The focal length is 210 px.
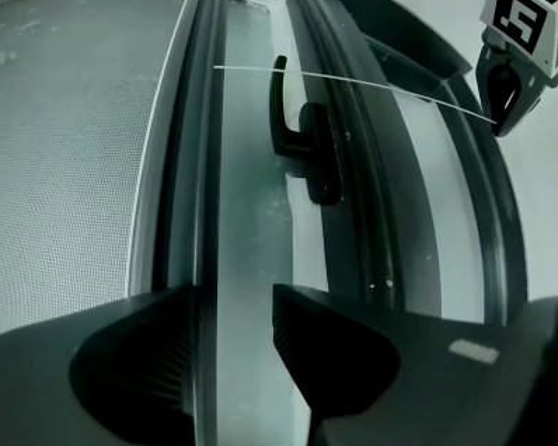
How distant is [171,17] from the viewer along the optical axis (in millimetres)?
214

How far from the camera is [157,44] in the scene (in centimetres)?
19.9

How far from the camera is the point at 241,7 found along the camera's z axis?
0.28 metres

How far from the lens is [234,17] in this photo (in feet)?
0.87

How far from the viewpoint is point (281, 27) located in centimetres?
28.9

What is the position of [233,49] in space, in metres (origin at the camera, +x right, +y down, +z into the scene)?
(-0.058, -0.261, 0.249)

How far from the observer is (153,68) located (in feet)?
0.63

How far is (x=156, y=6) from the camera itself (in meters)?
0.21

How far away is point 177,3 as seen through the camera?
0.729 ft
